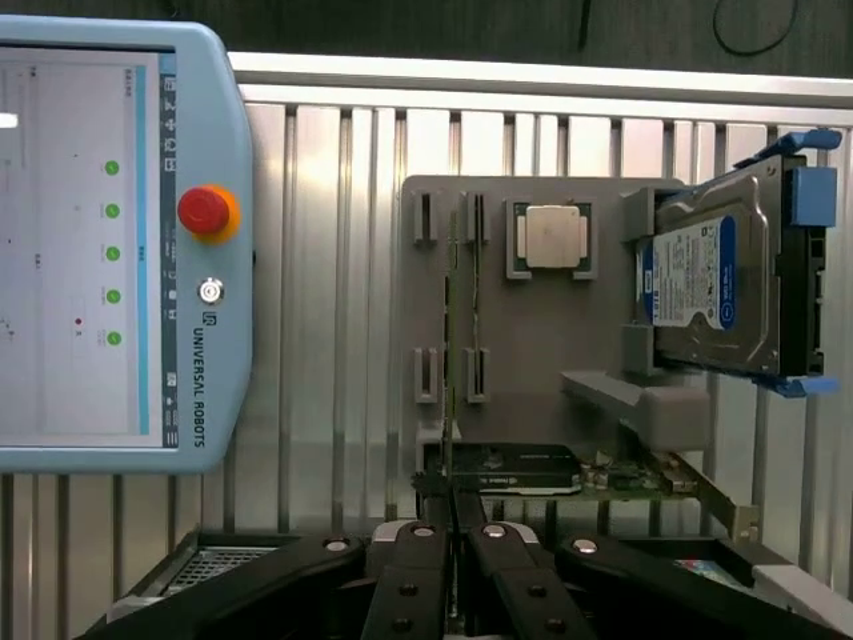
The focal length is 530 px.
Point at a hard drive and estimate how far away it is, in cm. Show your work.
Location: (729, 272)
Edges: (730, 174), (730, 371)
Size in the image = 371 - 174 = 197 px
Actual size ≈ 10.2 cm
Distance = focal length × actual size / size in the image = 530 × 10.2 / 197 = 27.4 cm
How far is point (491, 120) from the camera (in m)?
0.384
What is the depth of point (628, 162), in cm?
38.7
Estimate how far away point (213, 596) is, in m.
0.081
